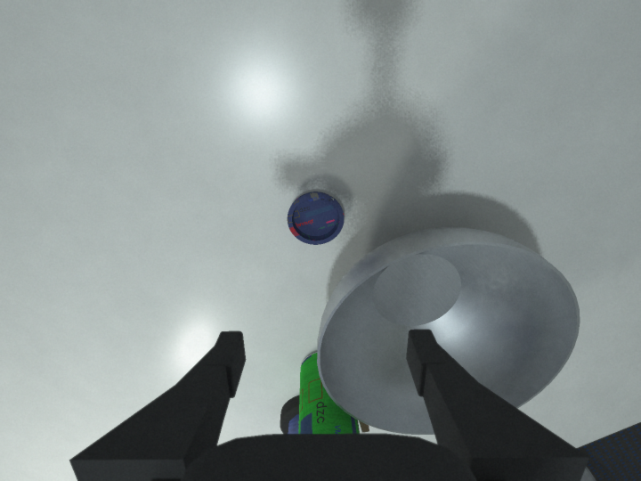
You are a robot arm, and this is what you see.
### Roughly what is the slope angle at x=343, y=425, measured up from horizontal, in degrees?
90

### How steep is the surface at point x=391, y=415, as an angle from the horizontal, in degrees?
82

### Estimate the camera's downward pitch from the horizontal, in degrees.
62

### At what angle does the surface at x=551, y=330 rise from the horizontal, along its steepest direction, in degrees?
79

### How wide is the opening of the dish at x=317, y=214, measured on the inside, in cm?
4.7

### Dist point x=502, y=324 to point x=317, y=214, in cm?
24.1

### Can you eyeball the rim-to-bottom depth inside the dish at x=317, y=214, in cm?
0.7

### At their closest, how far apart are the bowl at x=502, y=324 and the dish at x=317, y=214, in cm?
3.8

